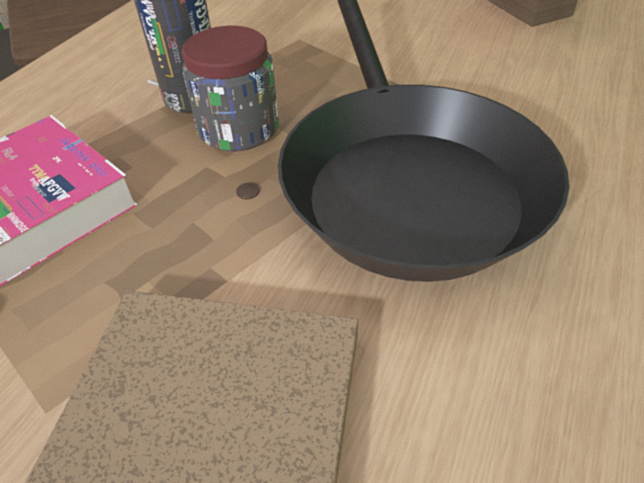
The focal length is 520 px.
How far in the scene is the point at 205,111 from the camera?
496mm

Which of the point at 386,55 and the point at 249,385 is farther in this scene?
the point at 386,55

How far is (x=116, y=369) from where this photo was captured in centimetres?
34.1

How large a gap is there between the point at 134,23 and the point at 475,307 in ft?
2.052

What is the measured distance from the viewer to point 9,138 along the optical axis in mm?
496

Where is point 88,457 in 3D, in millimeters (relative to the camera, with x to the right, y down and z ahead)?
(-135, 125, 302)

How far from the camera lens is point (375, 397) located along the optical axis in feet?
1.135

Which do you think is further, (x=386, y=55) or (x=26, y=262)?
(x=386, y=55)

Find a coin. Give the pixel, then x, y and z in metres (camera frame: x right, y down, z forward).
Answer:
[247,191], at (-0.069, -0.047, 0.486)

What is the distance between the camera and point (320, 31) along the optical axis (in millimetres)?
704

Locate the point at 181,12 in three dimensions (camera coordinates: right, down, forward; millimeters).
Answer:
(-134, -218, 497)

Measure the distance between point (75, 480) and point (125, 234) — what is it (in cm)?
21.6

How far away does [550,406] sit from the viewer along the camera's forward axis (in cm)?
33.8

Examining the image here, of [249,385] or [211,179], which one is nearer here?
[249,385]

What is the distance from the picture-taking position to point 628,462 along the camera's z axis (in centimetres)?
31.3

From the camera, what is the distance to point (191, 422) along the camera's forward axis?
0.315m

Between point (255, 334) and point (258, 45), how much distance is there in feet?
0.901

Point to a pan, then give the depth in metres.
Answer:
[420, 175], 0.491 metres

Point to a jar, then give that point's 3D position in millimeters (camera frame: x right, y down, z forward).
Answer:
[231, 87], at (-82, -139, 472)

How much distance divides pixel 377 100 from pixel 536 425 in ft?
1.087
